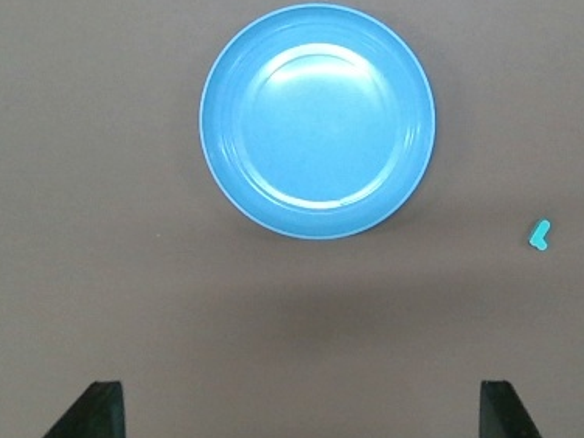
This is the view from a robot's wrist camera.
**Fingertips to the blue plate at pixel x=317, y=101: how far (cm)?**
37.8

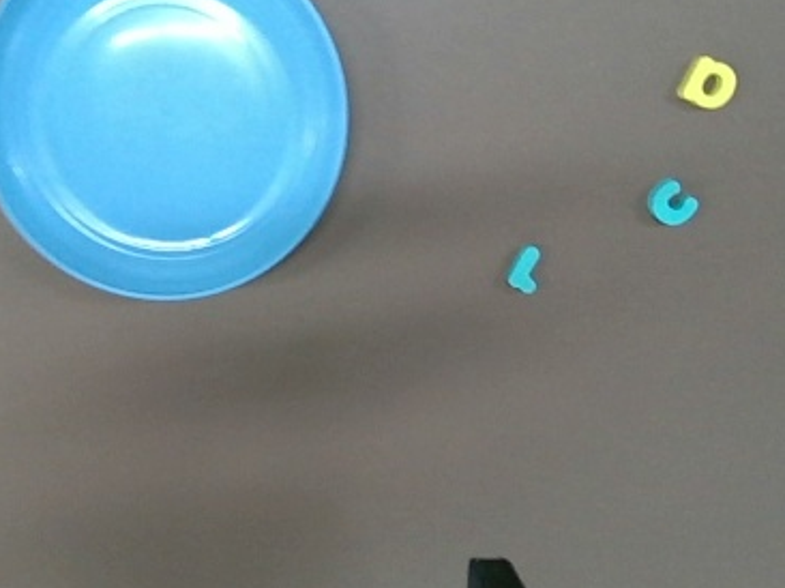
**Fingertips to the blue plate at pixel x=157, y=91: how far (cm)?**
33.2

